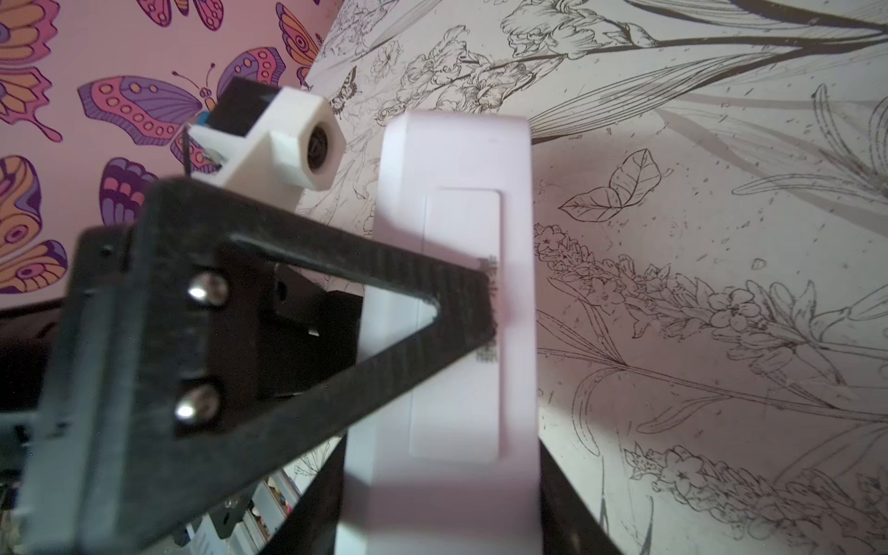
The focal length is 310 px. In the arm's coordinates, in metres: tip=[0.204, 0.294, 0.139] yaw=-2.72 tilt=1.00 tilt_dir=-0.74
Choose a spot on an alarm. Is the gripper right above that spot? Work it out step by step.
Alarm: pixel (460, 408)
Going straight down, the gripper lands at: (438, 450)
Offset right in the picture ≈ 0.018 m
Offset up in the picture ≈ 0.011 m
Picture right, in the arm's axes = (cos(yaw), sin(yaw)) = (cos(-2.72), sin(-2.72)) = (-0.912, -0.409)
Picture up, in the arm's axes = (-sin(yaw), cos(yaw)) = (0.409, -0.912)
Move = offset right * picture right + offset up * picture up = 0.018 * (-0.912, -0.409) + 0.011 * (0.409, -0.912) = (-0.012, -0.017) m
Target = tip + move = (0.204, 0.294) + (-0.012, -0.017) = (0.192, 0.277) m
Distance to move = sqrt((-0.012)^2 + (-0.017)^2) = 0.021 m
Lined up (within 0.02 m)? 0.021 >= 0.02, so no
